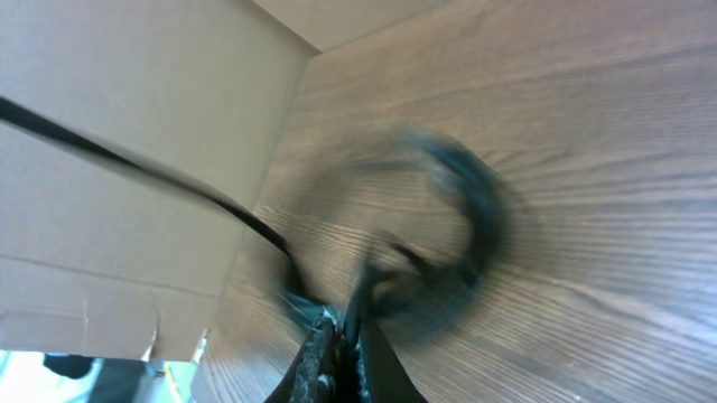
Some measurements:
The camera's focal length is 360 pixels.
| 3D dist the spot at [139, 252] to the spot at [592, 272] | 761 mm. |
| more distant: the spot at [379, 72] or the spot at [499, 197] | The spot at [379, 72]. |
| nearer item, the spot at [644, 18] vs the spot at [393, 211] | The spot at [644, 18]. |
| camera depth of the spot at [592, 272] | 297 mm. |
| the spot at [469, 77] depth value | 473 mm. |
| viewer distance to the spot at [139, 252] | 724 mm. |
